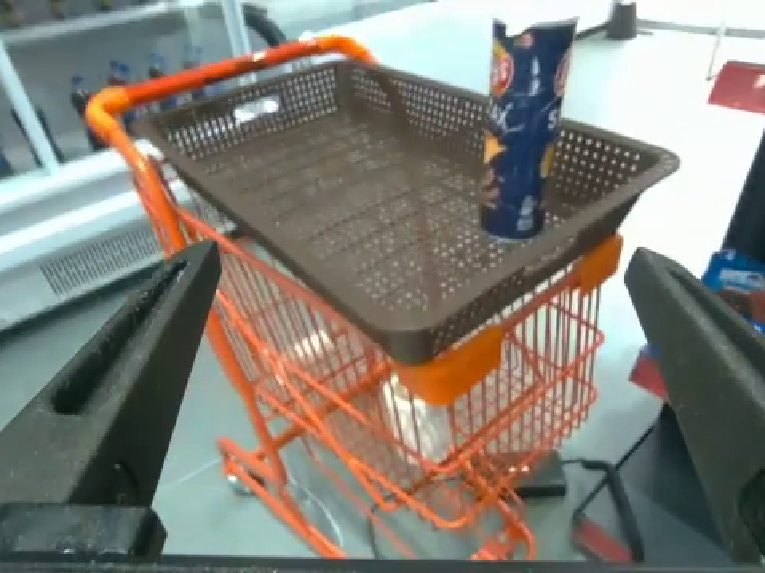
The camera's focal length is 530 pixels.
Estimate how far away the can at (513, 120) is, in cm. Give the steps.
Actual span ≈ 5.6 cm
Edge pixels: (490, 116), (556, 128)
Span in pixels = sqrt((556 - 490)^2 + (128 - 116)^2) = 67 px
Depth = focal length * actual span / span in pixels = 530 * 5.6 / 67 = 44.3 cm
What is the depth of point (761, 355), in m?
0.091
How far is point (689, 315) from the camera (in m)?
0.103
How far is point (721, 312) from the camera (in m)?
0.101
